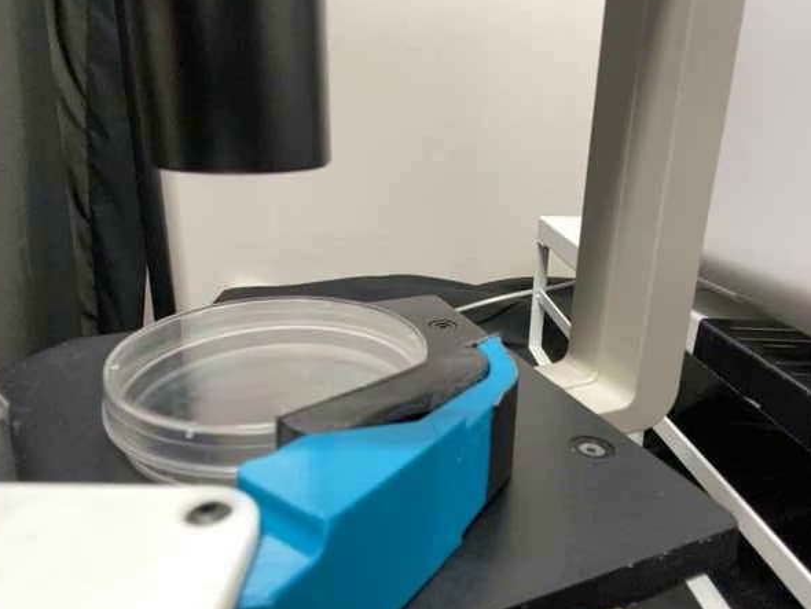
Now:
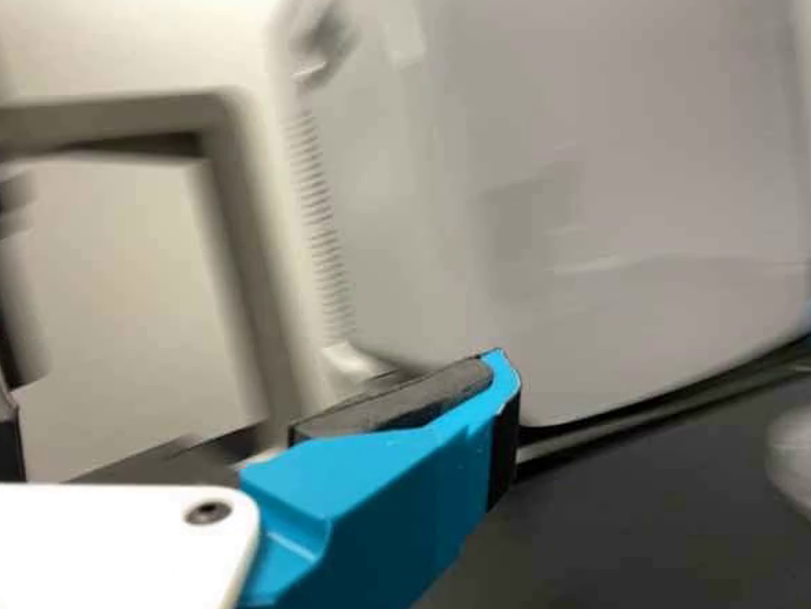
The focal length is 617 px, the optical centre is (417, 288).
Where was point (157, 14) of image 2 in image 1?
out of view
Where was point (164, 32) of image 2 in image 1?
out of view
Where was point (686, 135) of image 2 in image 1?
out of view
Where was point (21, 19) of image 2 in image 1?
out of view
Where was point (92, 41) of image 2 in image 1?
out of view
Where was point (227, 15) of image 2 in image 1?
out of view
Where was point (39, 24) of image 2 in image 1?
out of view
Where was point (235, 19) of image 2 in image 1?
out of view
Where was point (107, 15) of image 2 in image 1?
out of view
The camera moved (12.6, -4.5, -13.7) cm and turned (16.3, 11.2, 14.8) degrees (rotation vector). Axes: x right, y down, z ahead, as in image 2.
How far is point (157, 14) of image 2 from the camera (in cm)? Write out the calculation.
Same point in image 1: out of view, so can't triangulate
Depth: about 46.5 cm
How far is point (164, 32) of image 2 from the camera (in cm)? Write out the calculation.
Same point in image 1: out of view, so can't triangulate
Depth: about 46.6 cm
